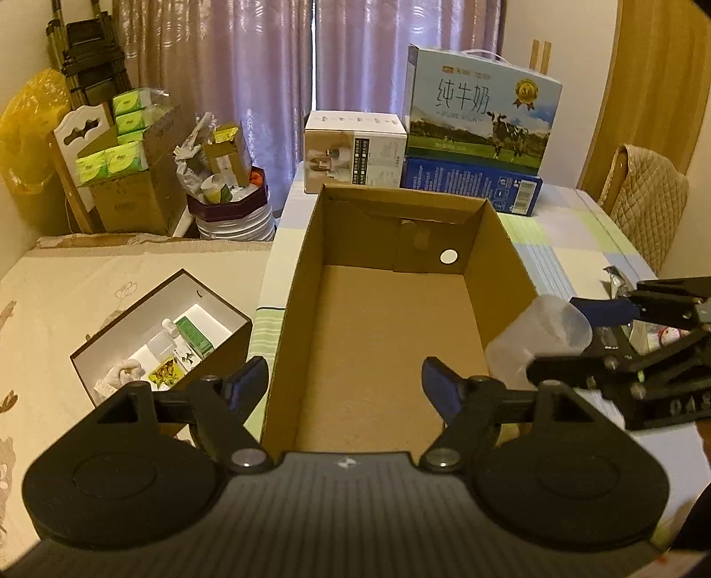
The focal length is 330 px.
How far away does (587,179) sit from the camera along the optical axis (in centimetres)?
72.2

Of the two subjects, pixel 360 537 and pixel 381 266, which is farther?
pixel 381 266

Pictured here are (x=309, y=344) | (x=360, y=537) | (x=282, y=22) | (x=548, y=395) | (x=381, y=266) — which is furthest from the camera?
(x=282, y=22)

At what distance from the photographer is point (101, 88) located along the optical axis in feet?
3.53

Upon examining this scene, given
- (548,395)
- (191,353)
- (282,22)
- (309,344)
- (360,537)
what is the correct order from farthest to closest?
(282,22) > (191,353) > (309,344) > (548,395) > (360,537)

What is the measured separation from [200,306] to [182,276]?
0.08m

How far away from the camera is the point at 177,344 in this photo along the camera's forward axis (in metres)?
0.65

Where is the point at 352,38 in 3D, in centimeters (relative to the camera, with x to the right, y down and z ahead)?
(2.3, -107.1, 118.2)

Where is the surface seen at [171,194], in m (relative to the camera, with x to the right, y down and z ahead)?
(-0.616, -0.303, 1.025)

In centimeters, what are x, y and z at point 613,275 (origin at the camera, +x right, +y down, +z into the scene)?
(45.0, -0.9, 42.5)

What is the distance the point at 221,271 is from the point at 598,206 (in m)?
1.05

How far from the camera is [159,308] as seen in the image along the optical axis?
661mm

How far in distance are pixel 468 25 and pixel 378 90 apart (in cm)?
54.0

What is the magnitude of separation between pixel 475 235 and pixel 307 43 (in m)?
1.28

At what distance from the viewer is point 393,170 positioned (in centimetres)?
58.1

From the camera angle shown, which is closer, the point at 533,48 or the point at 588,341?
the point at 588,341

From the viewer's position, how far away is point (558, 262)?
0.51 meters

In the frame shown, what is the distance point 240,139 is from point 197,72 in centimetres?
67.7

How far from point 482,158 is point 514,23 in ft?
3.38

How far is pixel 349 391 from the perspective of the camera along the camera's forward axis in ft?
1.08

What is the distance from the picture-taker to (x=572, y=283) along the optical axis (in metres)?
0.47

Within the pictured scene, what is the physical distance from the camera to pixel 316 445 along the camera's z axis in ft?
0.94
